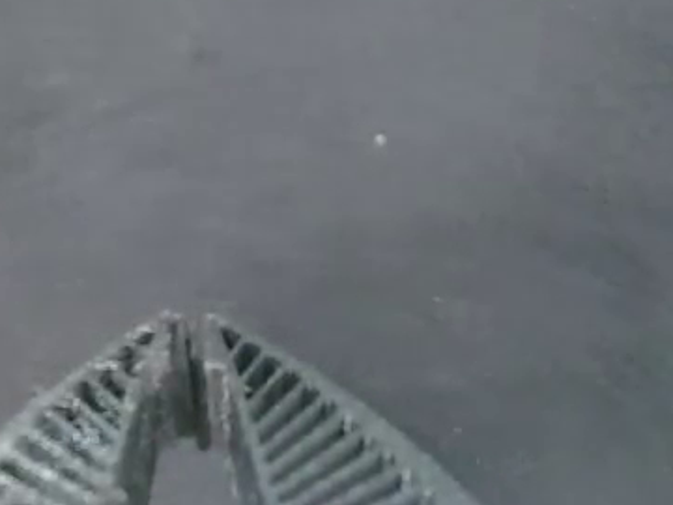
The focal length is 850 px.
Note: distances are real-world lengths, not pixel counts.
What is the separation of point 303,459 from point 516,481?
63 mm

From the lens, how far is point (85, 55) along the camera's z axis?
0.490ft

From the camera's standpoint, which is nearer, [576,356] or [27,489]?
[27,489]

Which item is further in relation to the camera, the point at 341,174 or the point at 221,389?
the point at 341,174

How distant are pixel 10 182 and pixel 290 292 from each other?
0.054 m

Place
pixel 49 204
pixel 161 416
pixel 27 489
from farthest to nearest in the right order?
pixel 49 204
pixel 161 416
pixel 27 489

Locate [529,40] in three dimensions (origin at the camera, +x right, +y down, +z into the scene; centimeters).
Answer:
(3.5, -3.8, 15.7)

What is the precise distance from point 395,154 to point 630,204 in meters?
0.042

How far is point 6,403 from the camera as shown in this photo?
143 millimetres

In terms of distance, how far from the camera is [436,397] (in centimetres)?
14.9

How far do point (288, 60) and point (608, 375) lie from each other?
0.078m

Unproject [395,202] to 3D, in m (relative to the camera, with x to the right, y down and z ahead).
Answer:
(0.010, -0.009, 0.152)

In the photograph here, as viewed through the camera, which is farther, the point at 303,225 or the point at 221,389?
the point at 303,225

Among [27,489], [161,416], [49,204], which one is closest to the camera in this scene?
[27,489]

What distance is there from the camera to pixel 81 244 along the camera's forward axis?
14.6 centimetres

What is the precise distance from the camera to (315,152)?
15.1 cm

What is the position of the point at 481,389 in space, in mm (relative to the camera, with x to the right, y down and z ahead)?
(25, 24, 150)

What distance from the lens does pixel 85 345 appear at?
0.145m

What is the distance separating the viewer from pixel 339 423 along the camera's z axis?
0.102 m

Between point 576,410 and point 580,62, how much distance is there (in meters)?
0.061

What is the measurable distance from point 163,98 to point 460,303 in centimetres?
6.4

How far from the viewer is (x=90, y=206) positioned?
0.482 feet

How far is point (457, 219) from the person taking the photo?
152mm
